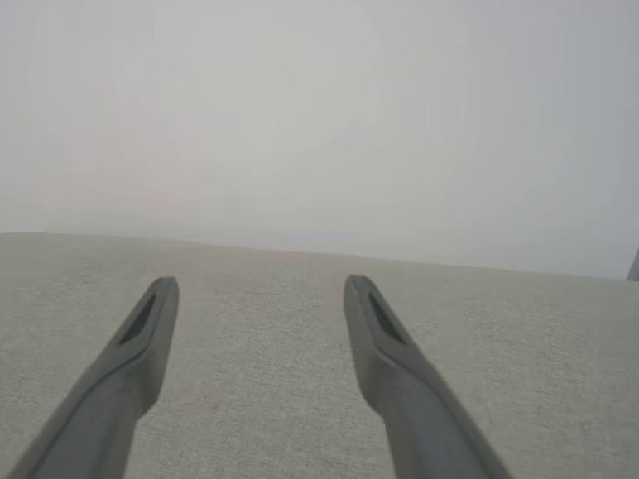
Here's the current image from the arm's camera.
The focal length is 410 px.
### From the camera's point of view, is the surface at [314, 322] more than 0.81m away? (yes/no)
no

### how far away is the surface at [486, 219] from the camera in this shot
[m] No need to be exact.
It's 0.61m away.

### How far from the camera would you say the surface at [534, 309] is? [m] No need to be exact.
About 0.39m from the camera.

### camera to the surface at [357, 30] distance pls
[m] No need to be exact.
Roughly 0.51m.

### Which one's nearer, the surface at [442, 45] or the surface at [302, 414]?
The surface at [302, 414] is closer.

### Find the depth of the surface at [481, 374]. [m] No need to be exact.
I'd estimate 0.32m.

